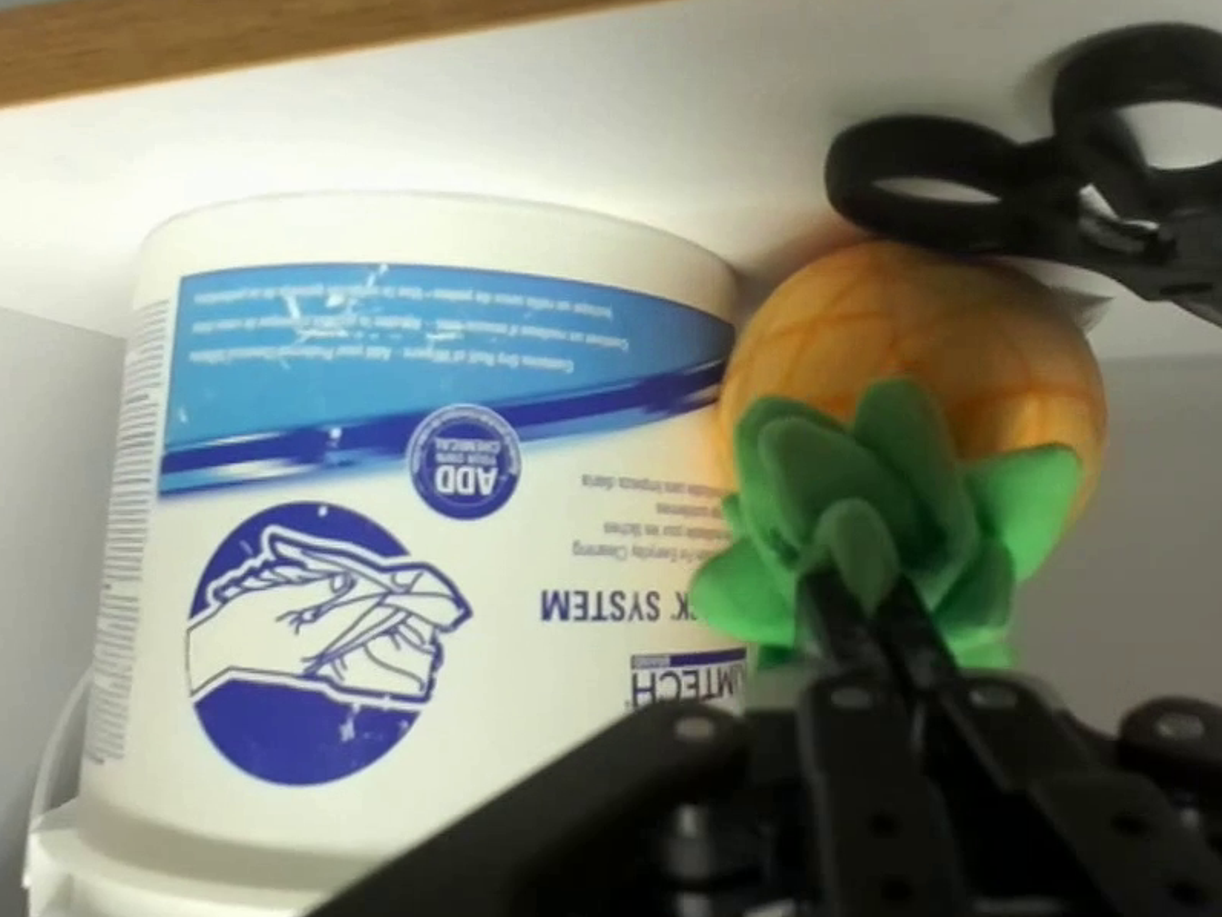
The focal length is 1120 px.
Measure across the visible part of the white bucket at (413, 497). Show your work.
Physical size: about 13.8 cm
Edges: (105, 580), (713, 697)
Apparent size = sqrt((713 - 105)^2 + (697 - 580)^2) = 619 px
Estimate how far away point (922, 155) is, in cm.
19.3
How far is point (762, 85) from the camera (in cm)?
17.9
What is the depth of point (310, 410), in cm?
22.7
